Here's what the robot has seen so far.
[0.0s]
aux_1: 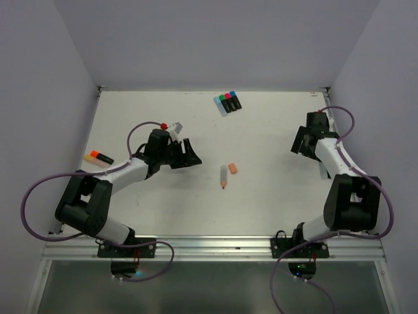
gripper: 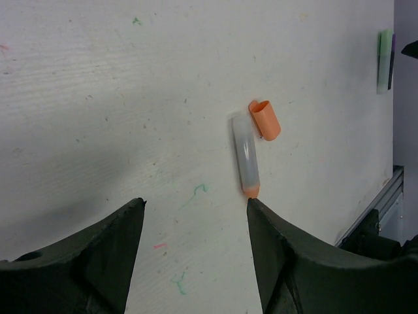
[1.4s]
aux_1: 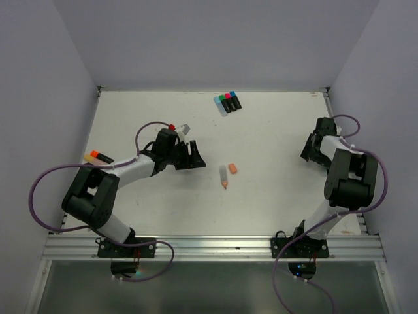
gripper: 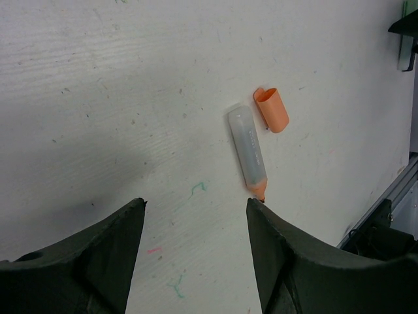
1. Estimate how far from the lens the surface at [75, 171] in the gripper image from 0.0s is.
17.0 centimetres
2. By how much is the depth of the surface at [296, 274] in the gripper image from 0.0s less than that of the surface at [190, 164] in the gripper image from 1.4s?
14.0 centimetres
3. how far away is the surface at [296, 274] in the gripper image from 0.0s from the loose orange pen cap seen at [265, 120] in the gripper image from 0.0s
21.0 centimetres
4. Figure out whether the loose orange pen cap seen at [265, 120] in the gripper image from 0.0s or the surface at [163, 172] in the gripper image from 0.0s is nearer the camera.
The surface at [163, 172] in the gripper image from 0.0s
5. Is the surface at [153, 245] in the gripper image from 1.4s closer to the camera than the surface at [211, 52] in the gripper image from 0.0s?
Yes
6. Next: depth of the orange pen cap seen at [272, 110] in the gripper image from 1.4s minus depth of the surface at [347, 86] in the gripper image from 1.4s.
-11.4 centimetres
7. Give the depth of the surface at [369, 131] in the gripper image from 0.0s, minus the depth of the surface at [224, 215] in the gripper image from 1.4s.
25.6 centimetres
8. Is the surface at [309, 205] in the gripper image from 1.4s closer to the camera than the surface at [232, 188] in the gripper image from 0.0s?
No
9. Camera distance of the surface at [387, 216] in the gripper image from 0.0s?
61.0 centimetres
